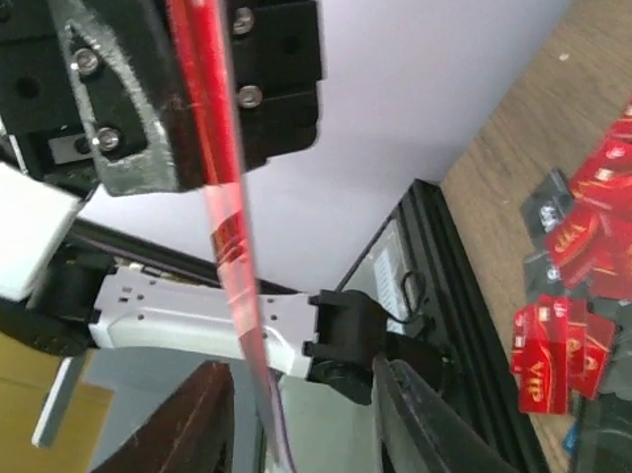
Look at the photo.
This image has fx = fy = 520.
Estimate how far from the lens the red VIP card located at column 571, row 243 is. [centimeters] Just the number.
40.3
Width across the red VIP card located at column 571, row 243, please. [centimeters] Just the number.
5.1
